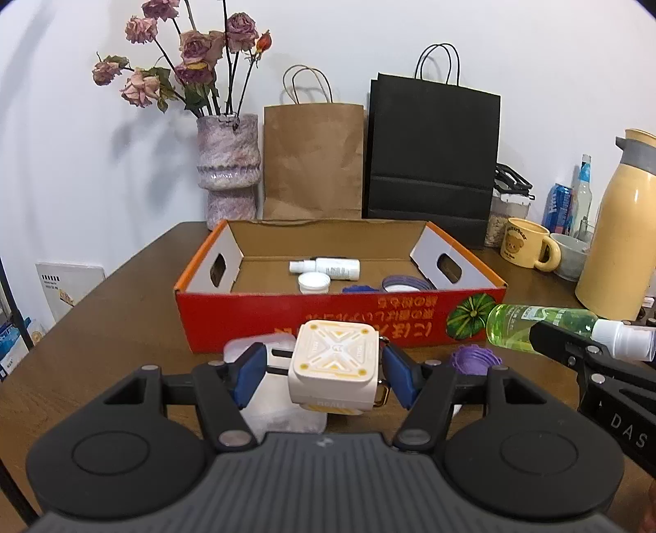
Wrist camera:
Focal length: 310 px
Prompt: Depth of the spot at (369, 251) from the viewer? Measure in centimetres.
Response: Approximately 49.9 cm

Prompt: Can you tell how far the spot at (161, 153) is from the camera? Measure in centimetres.
Response: Approximately 64.1 cm

Prompt: The spot at (184, 149) is how far from the camera? Measure in centimetres.
Response: Approximately 63.9 cm

Prompt: Who's closer to the camera, the spot at (71, 250) or the spot at (404, 304)?
Response: The spot at (404, 304)

Prompt: Depth estimate for the spot at (369, 289), please. Measure in centimetres.
Response: Approximately 38.2 cm

Prompt: Tell me how far into the scene the spot at (351, 380) sits, measured from the camera. Measure in centimetres.
Response: Approximately 12.7 cm

Prompt: Please determine how far apart the spot at (369, 289) and the spot at (71, 250) are. Measure in centimetres.
Response: Approximately 99.9 cm

